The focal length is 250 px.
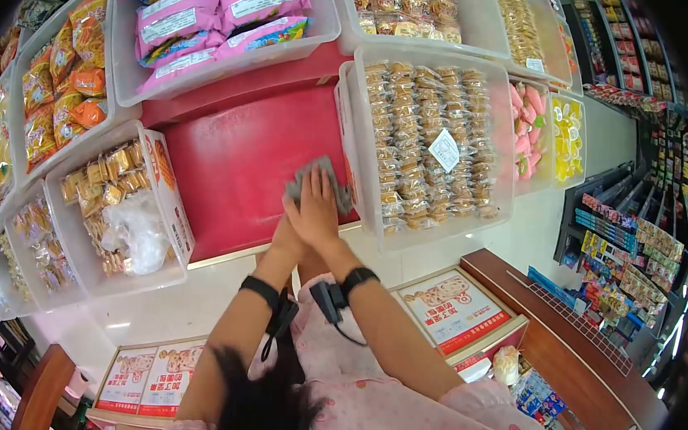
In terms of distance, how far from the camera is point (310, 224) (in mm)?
435

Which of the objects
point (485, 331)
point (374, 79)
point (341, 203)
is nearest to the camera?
point (374, 79)

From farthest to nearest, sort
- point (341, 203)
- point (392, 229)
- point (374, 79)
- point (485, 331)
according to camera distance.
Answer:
point (485, 331) > point (341, 203) > point (392, 229) > point (374, 79)

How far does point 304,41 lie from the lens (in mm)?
244

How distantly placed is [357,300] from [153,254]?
0.350 m

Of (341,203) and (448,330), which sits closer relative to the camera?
(341,203)

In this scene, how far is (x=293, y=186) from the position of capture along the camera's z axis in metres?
0.482

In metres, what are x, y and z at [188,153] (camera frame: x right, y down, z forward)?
(-0.316, -0.133, 0.441)

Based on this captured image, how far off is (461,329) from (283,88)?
1.261m

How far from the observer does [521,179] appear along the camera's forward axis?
1.801 feet

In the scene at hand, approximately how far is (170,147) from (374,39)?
17.50 inches

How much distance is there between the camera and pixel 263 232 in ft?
1.705

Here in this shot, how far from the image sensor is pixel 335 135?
51.2 cm

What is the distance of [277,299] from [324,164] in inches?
11.27

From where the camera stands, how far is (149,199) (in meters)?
0.347

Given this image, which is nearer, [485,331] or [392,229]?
[392,229]

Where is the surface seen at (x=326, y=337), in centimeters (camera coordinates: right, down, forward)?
(-2.7, 20.9, 40.0)

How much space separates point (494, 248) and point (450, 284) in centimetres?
49.6

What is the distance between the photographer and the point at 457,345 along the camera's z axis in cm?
97.3

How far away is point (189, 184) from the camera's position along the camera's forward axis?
1.499ft

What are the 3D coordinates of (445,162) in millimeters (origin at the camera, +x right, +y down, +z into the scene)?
(168, -88, 391)

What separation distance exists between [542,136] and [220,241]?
0.849 m

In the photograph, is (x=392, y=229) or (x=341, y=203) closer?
(x=392, y=229)
